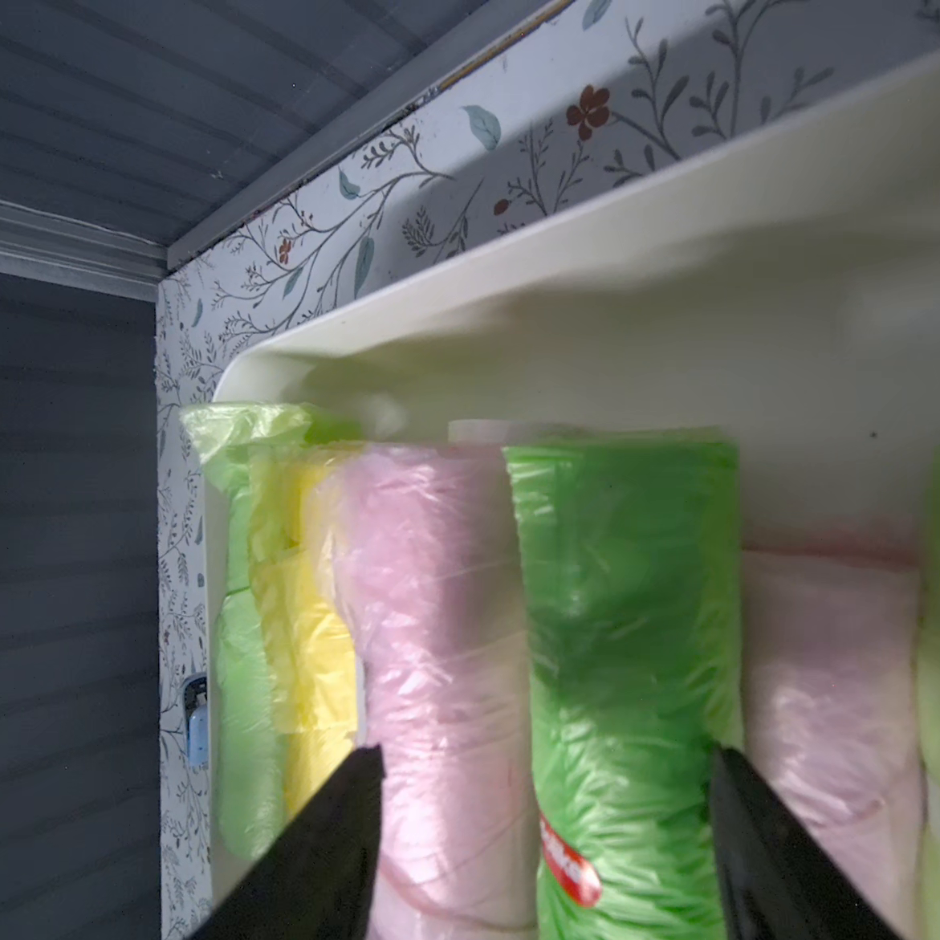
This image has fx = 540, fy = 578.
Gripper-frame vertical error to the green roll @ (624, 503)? up 4.4 centimetres
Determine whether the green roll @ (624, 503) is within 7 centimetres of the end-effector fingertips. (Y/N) Y
